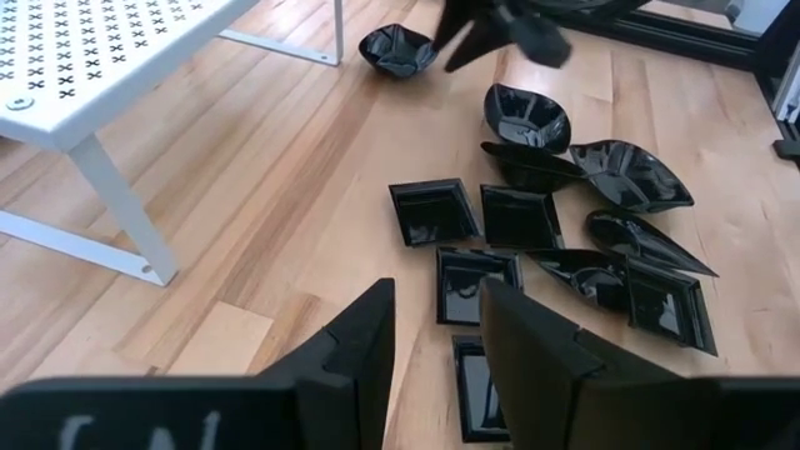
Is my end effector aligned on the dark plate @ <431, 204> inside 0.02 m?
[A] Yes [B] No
B
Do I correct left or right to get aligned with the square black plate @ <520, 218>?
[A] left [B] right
B
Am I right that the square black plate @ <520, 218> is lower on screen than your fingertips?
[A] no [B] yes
A
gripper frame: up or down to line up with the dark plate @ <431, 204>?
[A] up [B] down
B
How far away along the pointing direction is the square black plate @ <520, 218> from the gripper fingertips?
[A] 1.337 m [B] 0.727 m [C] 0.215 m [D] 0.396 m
C
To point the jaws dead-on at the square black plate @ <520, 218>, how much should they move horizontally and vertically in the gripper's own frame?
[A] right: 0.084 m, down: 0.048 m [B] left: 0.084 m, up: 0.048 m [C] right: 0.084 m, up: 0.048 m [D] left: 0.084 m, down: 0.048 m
A
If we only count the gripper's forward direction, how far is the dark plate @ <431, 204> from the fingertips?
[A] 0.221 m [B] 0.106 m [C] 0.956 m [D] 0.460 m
A
